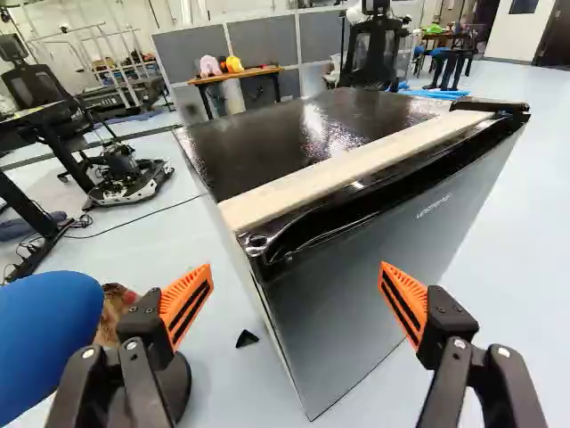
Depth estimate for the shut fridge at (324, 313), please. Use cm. 25.9 centimeters
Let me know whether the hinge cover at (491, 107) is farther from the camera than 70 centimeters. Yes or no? no
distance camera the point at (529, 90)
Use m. 3.078 meters
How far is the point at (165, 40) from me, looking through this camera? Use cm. 220.9 centimeters
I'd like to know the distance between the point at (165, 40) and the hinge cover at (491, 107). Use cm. 306.7 centimeters
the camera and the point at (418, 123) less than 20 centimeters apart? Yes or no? no
